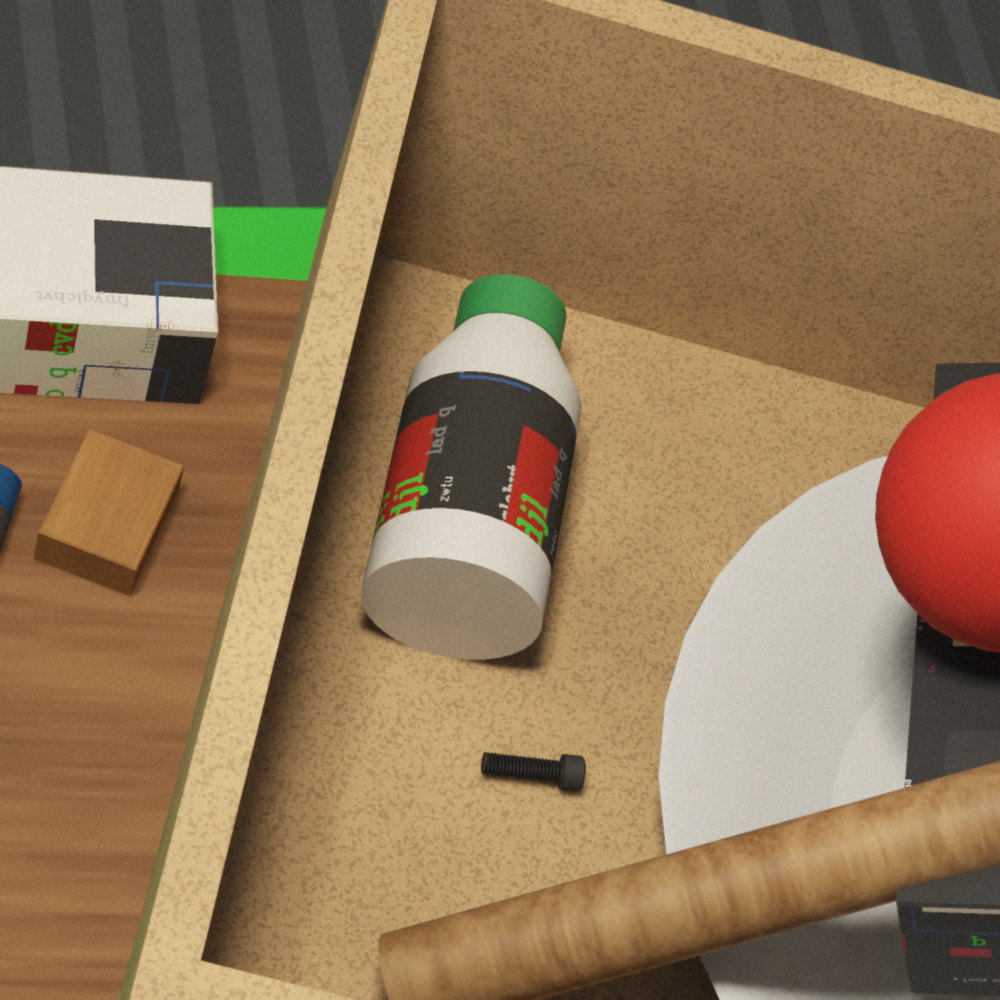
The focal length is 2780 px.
The actual distance between the block near (108, 512) and the bolt near (538, 769) is close to 12.9 cm.
The Euclidean distance from point (899, 752) to the bottle near (478, 479) measures 13.9 cm.
From where the picture was taken, the bottle near (478, 479) is about 70.7 cm away.
